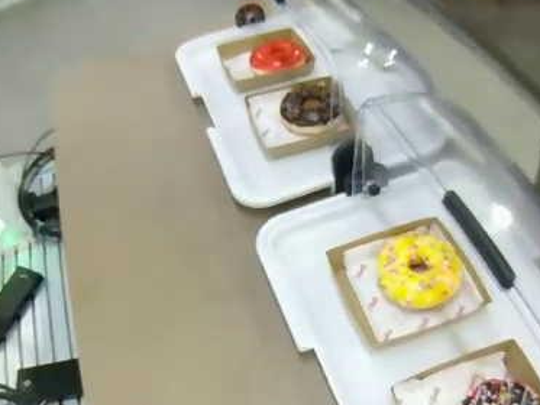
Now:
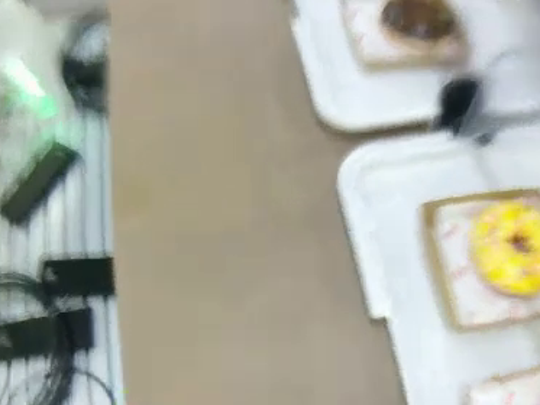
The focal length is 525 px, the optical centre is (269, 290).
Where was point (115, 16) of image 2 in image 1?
[58, 148]
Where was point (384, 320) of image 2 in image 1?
[312, 351]
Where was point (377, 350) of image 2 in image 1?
[310, 378]
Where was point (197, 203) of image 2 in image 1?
[143, 290]
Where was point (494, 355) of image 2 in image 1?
[415, 361]
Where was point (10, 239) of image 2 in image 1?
out of view
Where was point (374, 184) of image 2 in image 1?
[286, 246]
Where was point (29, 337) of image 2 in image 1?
out of view
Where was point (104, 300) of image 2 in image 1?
[77, 401]
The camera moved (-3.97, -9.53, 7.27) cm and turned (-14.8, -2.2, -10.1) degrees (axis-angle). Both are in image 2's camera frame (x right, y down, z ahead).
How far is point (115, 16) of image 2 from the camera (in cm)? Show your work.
Same point in image 1: (58, 148)
Lens distortion: too large to triangulate
Depth by eye ≈ 66.5 cm
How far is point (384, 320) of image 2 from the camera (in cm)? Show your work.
Same point in image 1: (312, 351)
Lens distortion: small
Corrected for the turn = (312, 351) rotated by (14.8, 2.2, 10.1) degrees = (333, 224)
Shift in y = 224 − 320 = -96 px
Pixels from centre = 224 − 290 = -66 px
Depth = (focal length × move down − pixels from centre × move ahead) / shift = (525 × (-9.53) − (-66) × 7.27) / (-96) = (-5003.25 − (-479.82)) / (-96) = -4523.43 / (-96) = 47.1 cm
